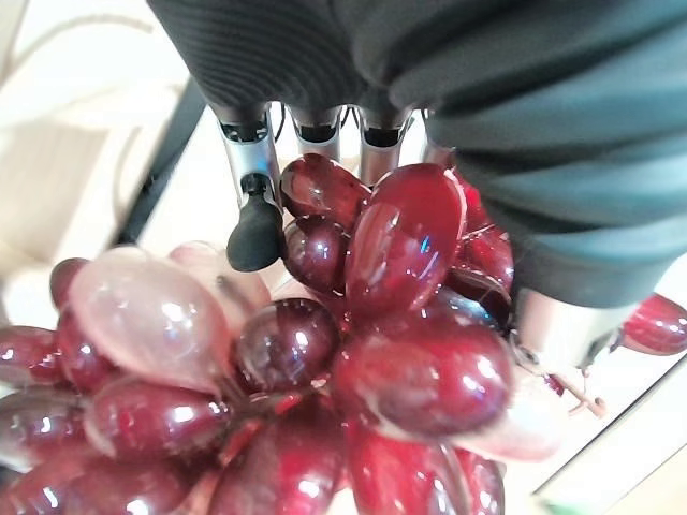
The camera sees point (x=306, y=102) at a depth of 7.9 cm.
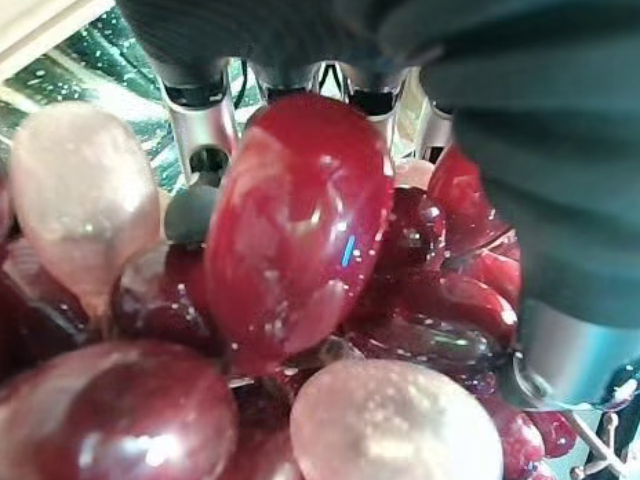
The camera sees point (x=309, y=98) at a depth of 8.7 cm.
